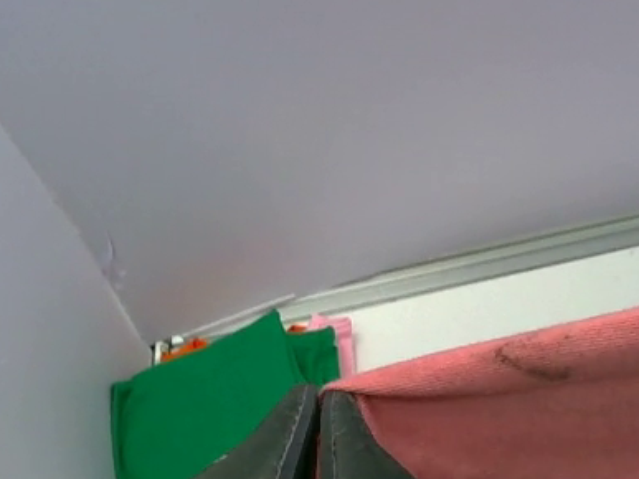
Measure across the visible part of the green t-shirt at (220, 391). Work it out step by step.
Physical span ≈ 28.4 cm
Edges: (113, 456), (327, 327)
Span in the image = √((327 − 113)² + (456 − 327)²) = 250 px
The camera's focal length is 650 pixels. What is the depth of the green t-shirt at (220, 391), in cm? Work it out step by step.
Distance = focal length × physical span ÷ span in the image = 650 × 28.4 ÷ 250 = 73.8 cm
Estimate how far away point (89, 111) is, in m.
0.644
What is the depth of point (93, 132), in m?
0.662
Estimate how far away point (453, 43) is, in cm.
64.2
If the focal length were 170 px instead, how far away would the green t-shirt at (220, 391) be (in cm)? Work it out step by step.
Distance = focal length × physical span ÷ span in the image = 170 × 28.4 ÷ 250 = 19.3 cm
